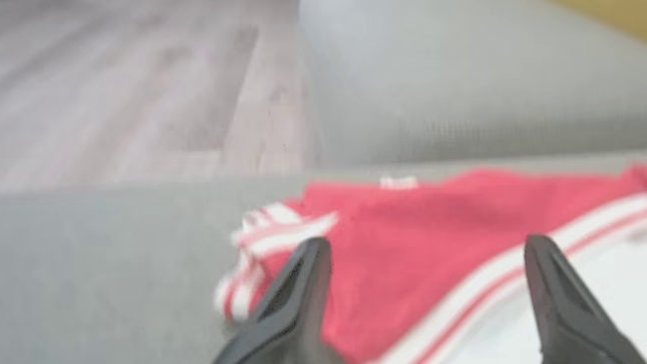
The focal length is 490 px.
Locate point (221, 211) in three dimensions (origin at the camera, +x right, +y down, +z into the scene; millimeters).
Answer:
(-60, 18, 312)

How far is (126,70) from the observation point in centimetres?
172.5

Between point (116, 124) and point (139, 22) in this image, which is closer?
point (116, 124)

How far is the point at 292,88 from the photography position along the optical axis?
1.568 m

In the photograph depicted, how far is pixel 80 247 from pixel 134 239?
27 millimetres

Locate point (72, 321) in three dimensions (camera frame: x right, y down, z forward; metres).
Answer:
(-0.108, 0.061, 0.231)

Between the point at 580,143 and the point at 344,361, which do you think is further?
the point at 580,143

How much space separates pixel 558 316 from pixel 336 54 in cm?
76.4

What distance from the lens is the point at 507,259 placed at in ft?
0.645

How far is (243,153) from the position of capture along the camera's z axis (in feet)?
3.936

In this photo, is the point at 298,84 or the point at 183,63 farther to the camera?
the point at 183,63

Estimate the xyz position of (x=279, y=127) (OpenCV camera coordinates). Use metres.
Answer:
(-0.107, -0.140, 1.318)

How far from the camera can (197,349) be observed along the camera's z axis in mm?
207

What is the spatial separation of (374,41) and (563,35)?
30.9 centimetres

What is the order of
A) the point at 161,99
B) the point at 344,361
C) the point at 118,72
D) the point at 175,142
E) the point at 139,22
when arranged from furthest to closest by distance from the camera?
the point at 139,22 → the point at 118,72 → the point at 161,99 → the point at 175,142 → the point at 344,361

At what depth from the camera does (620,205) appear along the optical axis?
20.2 centimetres

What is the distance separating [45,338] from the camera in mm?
223

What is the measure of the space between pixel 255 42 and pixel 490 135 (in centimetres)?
164.6

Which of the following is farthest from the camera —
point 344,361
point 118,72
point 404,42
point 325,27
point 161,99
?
point 118,72

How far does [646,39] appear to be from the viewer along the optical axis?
2.810ft

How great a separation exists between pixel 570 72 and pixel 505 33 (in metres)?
0.178

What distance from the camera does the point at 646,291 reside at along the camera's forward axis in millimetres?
174

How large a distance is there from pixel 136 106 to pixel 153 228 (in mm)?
1246
